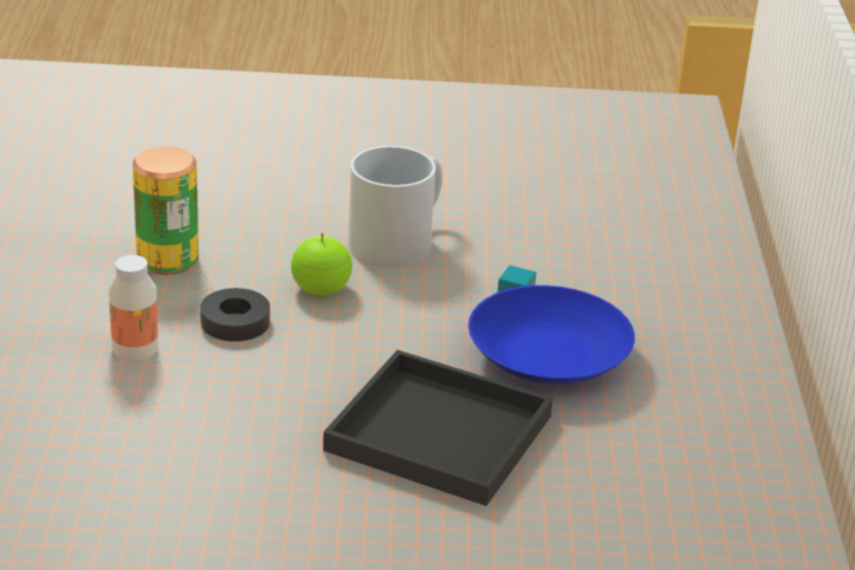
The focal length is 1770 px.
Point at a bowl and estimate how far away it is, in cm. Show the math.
Pixel: (551, 333)
Edges: (469, 334), (634, 334)
Size in pixels = 634 − 469 = 165 px
Real size ≈ 16.4 cm
Distance = focal length × real size / size in pixels = 1770 × 16.4 / 165 = 175.9 cm
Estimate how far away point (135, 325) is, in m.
1.713
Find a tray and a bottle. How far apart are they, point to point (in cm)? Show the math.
Tray: pixel (439, 427), depth ≈ 166.1 cm
Bottle: pixel (133, 310), depth ≈ 170.3 cm
Offset in the image plane ≈ 31.4 cm
Depth offset = 170.3 − 166.1 = 4.2 cm
Total distance = √(offset in the image plane² + depth offset²) = √(31.4² + 4.2²) = 31.7 cm
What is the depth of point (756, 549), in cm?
154.0
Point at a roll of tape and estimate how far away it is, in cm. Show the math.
Pixel: (235, 325)
Edges: (200, 314), (269, 314)
Size in pixels = 269 − 200 = 69 px
Real size ≈ 6.8 cm
Distance = focal length × real size / size in pixels = 1770 × 6.8 / 69 = 174.4 cm
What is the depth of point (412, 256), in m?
1.902
